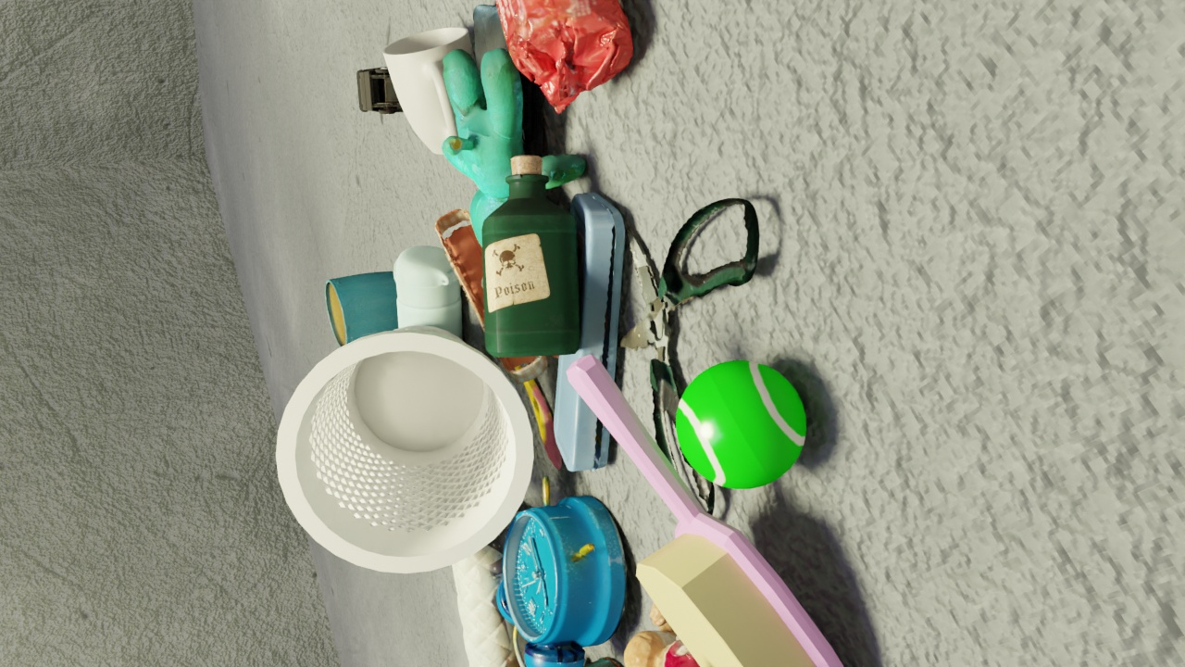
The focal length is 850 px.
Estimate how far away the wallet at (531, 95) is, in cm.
65.6
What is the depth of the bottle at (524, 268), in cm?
56.7
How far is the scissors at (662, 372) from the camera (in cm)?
49.9
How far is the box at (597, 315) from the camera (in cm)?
61.2
